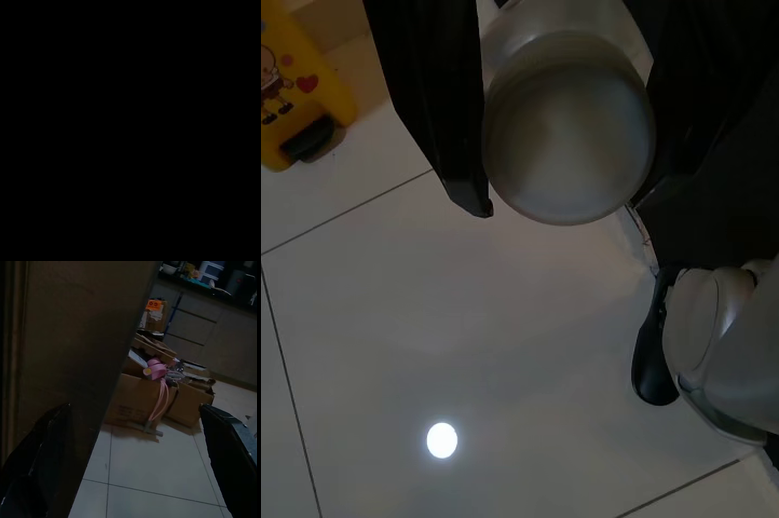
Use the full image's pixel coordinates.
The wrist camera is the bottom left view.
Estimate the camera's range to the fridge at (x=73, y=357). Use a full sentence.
The estimated depth of the fridge at (x=73, y=357) from the camera is 11.1 cm.
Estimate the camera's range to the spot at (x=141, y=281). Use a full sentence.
The estimated depth of the spot at (x=141, y=281) from the camera is 9.0 cm.
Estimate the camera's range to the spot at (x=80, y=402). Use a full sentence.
The estimated depth of the spot at (x=80, y=402) from the camera is 11.4 cm.
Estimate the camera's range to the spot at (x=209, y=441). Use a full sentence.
The estimated depth of the spot at (x=209, y=441) from the camera is 9.6 cm.
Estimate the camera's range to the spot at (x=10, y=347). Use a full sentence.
The estimated depth of the spot at (x=10, y=347) from the camera is 9.6 cm.
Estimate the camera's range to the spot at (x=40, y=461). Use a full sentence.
The estimated depth of the spot at (x=40, y=461) from the camera is 7.1 cm.
